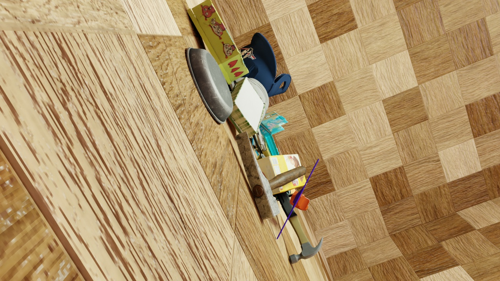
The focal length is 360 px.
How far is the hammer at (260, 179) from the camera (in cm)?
99.2
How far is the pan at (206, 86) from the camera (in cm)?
90.7
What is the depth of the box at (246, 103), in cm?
103.4
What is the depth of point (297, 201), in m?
1.040
